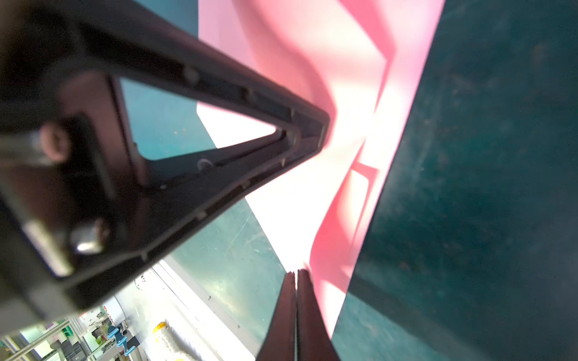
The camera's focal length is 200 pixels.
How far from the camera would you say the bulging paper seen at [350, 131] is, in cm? 7.2 centimetres.
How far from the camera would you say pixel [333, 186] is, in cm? 8.2 centimetres.
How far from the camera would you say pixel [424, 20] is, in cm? 5.3 centimetres.
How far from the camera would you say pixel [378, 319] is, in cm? 9.0 centimetres.
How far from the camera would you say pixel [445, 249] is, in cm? 6.6 centimetres.
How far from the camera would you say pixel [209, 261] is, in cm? 16.9 centimetres.
